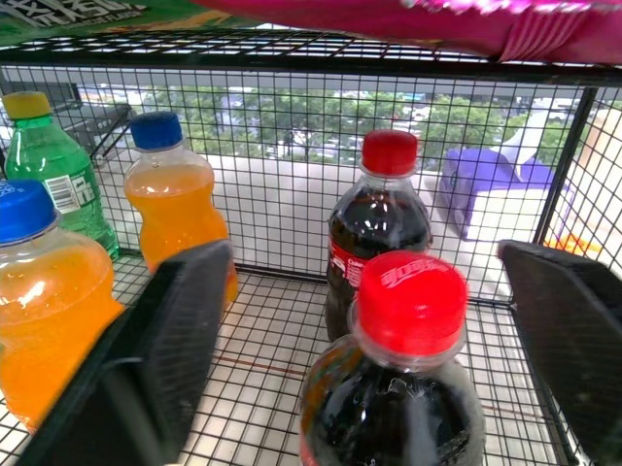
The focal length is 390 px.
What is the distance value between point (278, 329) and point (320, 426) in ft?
0.670

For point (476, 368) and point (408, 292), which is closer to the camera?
point (408, 292)

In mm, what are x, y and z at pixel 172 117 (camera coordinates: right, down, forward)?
(-84, -73, 242)

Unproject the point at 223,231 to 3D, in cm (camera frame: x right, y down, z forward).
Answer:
(-6.1, -0.1, 28.6)

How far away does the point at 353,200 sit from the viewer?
0.696 feet

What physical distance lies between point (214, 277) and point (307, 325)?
23.8cm

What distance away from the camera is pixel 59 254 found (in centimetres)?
16.8

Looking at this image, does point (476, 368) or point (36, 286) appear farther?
point (476, 368)

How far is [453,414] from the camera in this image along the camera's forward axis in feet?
0.358

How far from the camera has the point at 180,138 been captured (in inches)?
9.86

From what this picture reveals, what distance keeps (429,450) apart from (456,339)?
1.34 inches

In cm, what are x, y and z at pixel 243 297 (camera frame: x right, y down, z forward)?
(-5.6, 5.9, 35.0)

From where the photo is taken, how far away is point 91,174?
330 mm

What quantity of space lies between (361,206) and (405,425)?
0.402ft

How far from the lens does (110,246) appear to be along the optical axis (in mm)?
353

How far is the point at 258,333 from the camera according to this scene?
31.2 centimetres

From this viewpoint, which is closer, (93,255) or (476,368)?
(93,255)

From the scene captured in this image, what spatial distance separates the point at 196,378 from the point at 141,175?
18.5 cm

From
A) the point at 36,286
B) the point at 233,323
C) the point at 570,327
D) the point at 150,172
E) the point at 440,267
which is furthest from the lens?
the point at 233,323

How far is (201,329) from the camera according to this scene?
0.259 ft

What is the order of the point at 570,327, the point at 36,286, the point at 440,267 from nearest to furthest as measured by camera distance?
the point at 570,327
the point at 440,267
the point at 36,286

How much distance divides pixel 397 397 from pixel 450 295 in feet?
0.103

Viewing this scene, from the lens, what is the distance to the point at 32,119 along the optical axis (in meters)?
0.290
